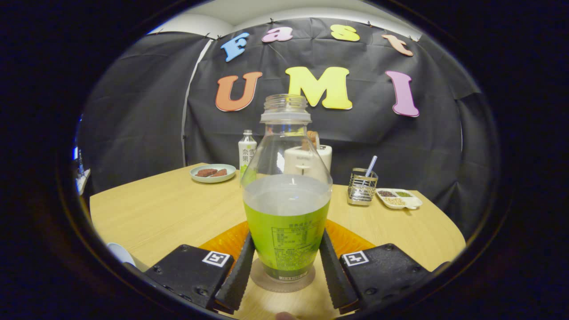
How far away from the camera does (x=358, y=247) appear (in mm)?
79

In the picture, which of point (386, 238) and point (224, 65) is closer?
point (386, 238)

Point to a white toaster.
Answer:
(322, 157)

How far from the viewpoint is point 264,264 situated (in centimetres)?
10.5

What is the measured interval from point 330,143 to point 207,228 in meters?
0.560

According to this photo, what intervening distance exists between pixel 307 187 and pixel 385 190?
1.598 ft

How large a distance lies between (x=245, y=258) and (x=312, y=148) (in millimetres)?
104

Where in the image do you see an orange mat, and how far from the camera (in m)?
(226, 240), 0.093 m

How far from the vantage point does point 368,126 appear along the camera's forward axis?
52.8cm

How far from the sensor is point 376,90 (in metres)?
0.486

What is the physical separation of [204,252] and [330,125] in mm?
623

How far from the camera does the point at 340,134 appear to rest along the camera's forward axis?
1.877 feet

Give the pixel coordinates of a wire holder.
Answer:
[362, 186]

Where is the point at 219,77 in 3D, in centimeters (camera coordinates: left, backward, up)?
(45.8, -70.1, 65.2)

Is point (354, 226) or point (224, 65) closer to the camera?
point (354, 226)

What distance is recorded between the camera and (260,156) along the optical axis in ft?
0.309

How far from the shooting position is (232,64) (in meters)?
0.671

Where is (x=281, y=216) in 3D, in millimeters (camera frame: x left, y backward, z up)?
(4, -80, -36)

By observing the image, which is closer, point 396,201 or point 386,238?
point 386,238

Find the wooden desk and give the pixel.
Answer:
(169, 213)

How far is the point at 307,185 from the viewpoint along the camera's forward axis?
86mm

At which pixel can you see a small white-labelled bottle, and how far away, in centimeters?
(247, 154), 41.1 centimeters

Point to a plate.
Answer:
[213, 173]
